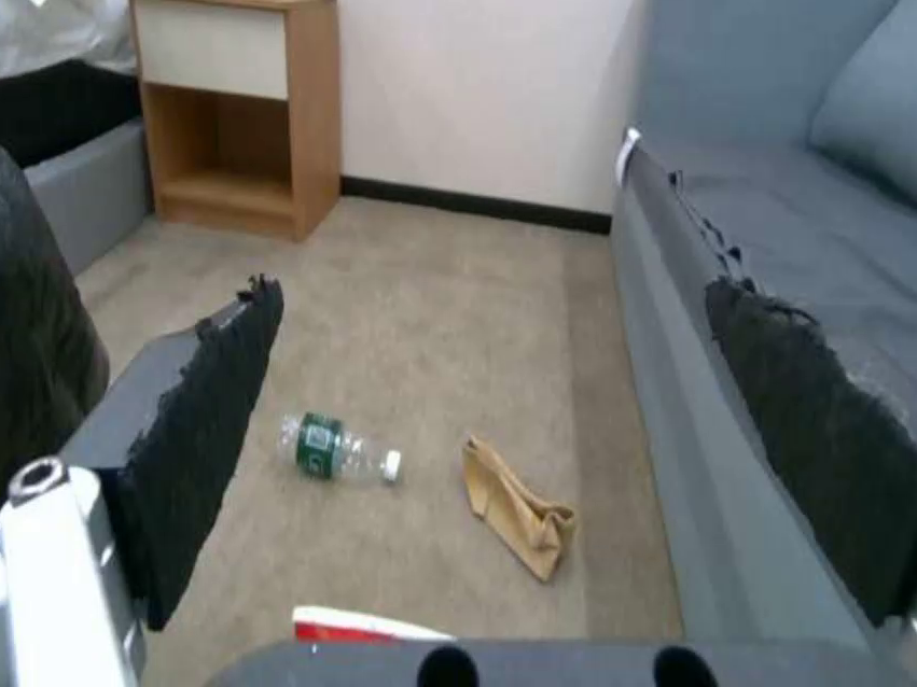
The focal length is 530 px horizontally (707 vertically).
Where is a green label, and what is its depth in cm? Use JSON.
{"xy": [319, 432], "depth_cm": 74.4}
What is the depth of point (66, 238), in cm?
110.0
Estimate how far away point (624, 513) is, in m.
0.768
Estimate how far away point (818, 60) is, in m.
1.165
